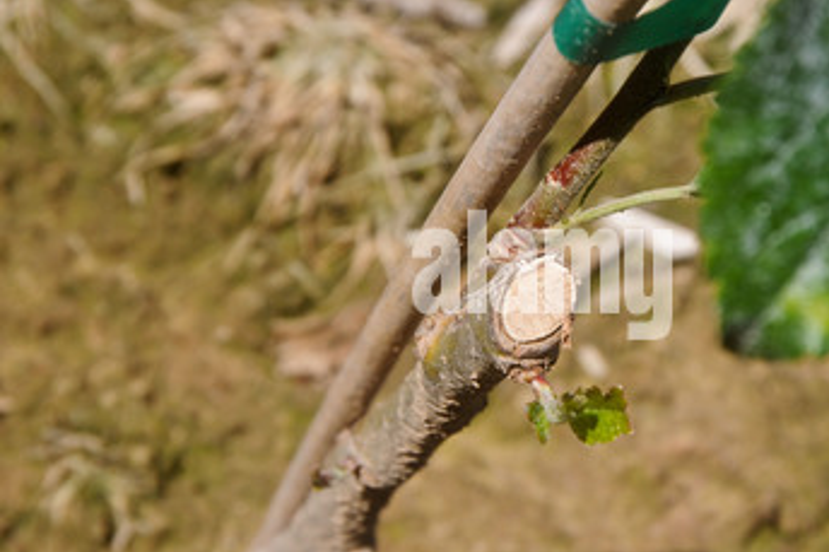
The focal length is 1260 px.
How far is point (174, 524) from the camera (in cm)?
54.1
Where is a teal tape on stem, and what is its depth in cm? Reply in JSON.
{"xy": [656, 22], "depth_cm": 29.3}
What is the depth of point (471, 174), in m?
0.332
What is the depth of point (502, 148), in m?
0.320
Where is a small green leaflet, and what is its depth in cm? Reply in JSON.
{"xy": [584, 415], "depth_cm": 31.9}
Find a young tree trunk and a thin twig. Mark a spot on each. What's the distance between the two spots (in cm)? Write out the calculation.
Young tree trunk: pixel (413, 432), depth ≈ 36.8 cm
Thin twig: pixel (690, 90), depth ≈ 30.6 cm
Gap across the image ≈ 11.6 cm
Depth gap = 36.8 − 30.6 = 6.2 cm
Distance = √(gap across the image² + depth gap²) = √(11.6² + 6.2²) = 13.2 cm
